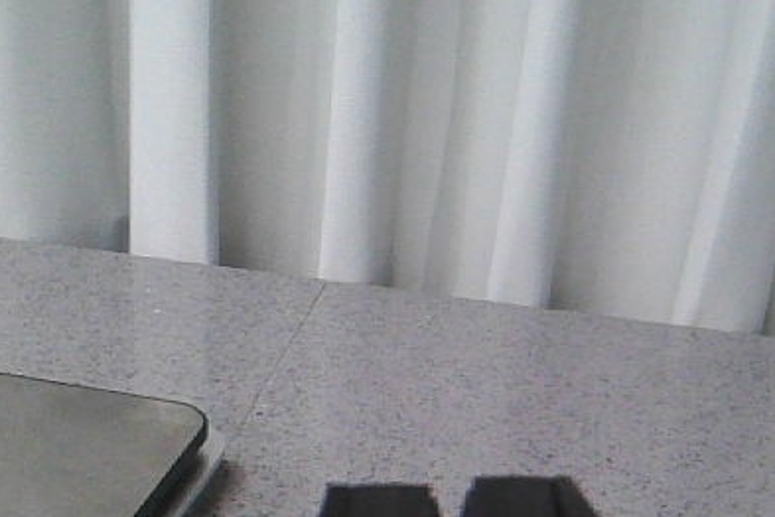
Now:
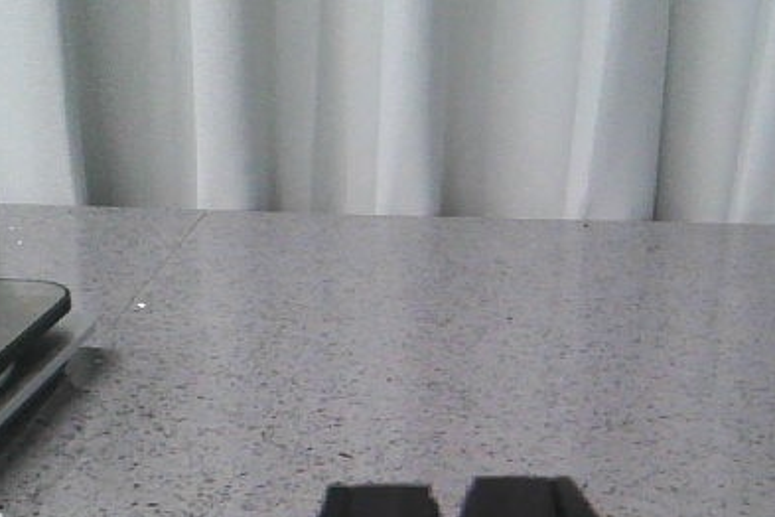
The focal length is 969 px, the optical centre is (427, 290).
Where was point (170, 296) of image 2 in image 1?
[290, 396]
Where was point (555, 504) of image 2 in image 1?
on the gripper
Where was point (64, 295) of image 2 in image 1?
[202, 424]
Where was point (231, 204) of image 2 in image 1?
[350, 274]
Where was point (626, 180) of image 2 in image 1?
[739, 290]
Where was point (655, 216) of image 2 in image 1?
[765, 327]
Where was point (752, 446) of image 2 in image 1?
out of view
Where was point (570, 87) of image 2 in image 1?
[693, 194]
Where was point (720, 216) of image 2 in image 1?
out of view
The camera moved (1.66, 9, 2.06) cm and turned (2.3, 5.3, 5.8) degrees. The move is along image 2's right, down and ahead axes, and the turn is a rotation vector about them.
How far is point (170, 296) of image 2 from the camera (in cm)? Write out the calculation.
Match in image 1: (290, 396)
Lens distortion: small
Corrected for the turn = (290, 396) rotated by (-2.3, -5.3, -5.8) degrees = (210, 456)
Shift in y = 456 - 296 = 160 px
Pixels from centre = 456 - 290 = 166 px
Depth = (focal length * move down - pixels from centre * move ahead) / shift = (969 * 9 - 166 * 2.06) / 160 = (8721 - 341.96) / 160 = 8379.04 / 160 = 52.4 cm
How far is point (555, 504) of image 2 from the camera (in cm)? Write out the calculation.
Match in image 1: it moves with the camera, so can't triangulate
Depth by eye ≈ 10.5 cm
